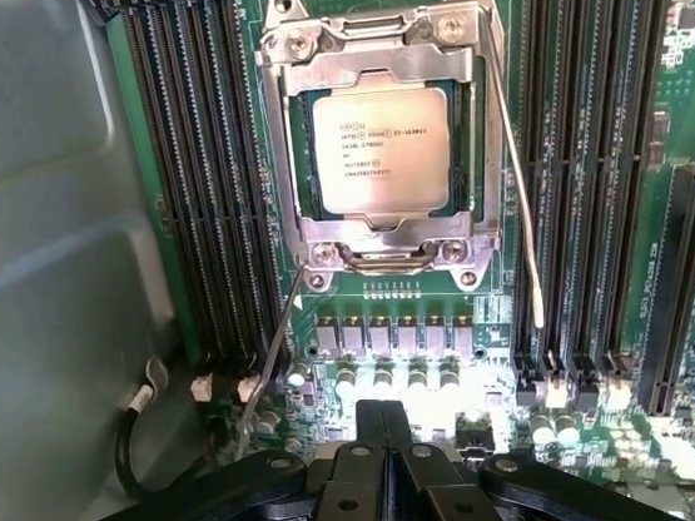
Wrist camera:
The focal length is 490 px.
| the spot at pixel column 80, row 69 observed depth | 0.16 m |
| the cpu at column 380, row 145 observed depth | 0.16 m |
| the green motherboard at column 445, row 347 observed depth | 0.19 m |
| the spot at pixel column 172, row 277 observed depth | 0.20 m |
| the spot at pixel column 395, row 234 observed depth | 0.17 m |
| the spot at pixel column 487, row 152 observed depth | 0.16 m |
